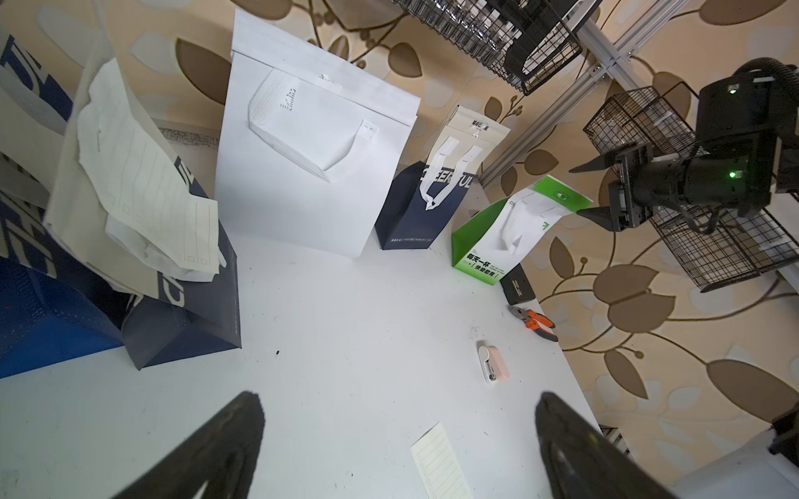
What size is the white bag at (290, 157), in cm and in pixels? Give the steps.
True size ≈ 25.5 cm
Opposite edges: (261, 234), (330, 53)
Size in the image = √((330 − 261)² + (234 − 53)²) = 194 px
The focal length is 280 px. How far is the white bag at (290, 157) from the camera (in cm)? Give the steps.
Depth = focal length × true size ÷ size in the image = 280 × 25.5 ÷ 194 = 36.8 cm
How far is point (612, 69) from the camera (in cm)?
65.0
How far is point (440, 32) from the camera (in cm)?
31.8
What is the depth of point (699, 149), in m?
0.365
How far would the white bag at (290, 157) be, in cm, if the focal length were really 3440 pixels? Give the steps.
Depth = focal length × true size ÷ size in the image = 3440 × 25.5 ÷ 194 = 452.2 cm
